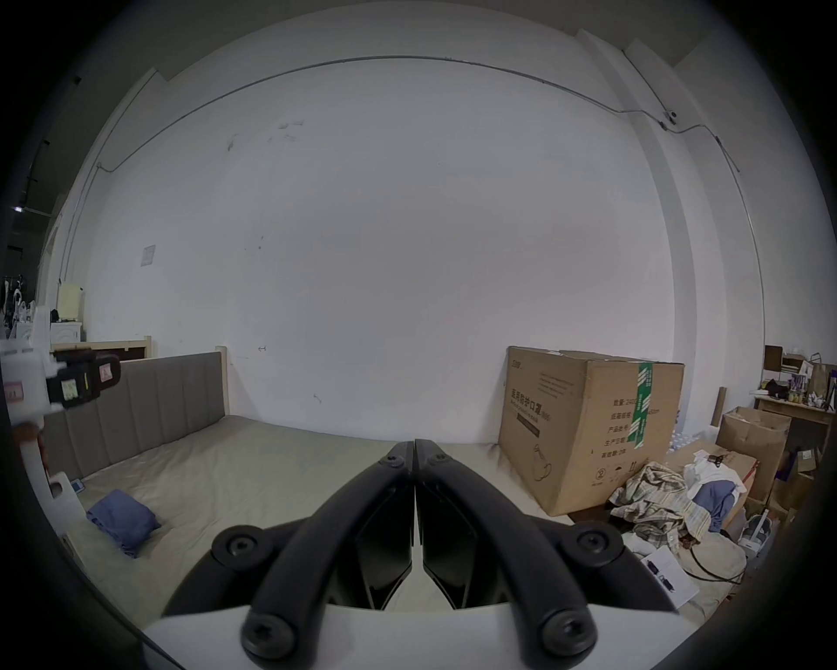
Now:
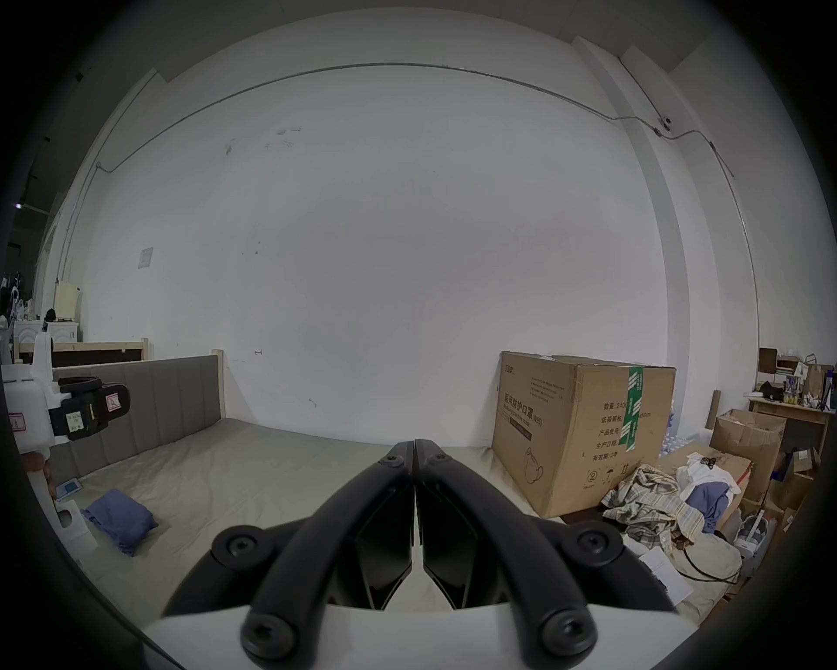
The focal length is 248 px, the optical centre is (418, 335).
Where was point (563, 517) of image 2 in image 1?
[570, 515]
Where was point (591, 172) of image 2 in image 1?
[597, 166]
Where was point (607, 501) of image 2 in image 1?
[615, 499]
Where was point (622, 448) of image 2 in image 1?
[630, 445]
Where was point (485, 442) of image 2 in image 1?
[492, 438]
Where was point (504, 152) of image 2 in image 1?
[509, 145]
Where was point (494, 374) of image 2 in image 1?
[501, 369]
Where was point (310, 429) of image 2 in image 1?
[314, 426]
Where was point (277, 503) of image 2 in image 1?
[281, 502]
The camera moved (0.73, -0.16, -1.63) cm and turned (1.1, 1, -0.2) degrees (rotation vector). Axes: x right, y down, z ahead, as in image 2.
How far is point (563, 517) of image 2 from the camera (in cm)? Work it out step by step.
Same point in image 1: (570, 515)
Lens distortion: too large to triangulate
Estimated depth ~ 55.9 cm
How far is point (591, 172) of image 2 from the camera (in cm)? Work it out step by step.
Same point in image 1: (597, 166)
Lens distortion: too large to triangulate
Estimated depth ~ 121.6 cm
